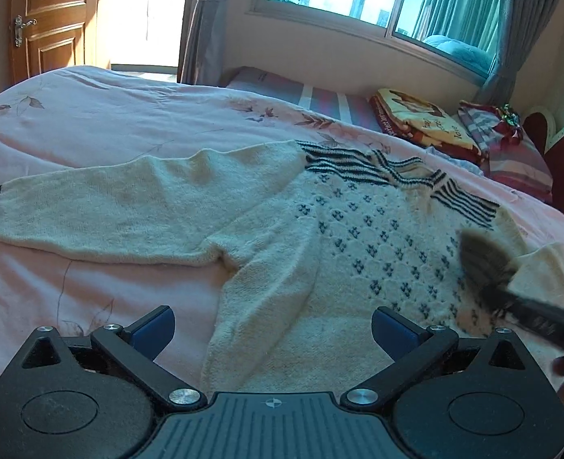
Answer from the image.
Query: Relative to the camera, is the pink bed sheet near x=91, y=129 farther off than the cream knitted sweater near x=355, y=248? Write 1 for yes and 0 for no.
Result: 1
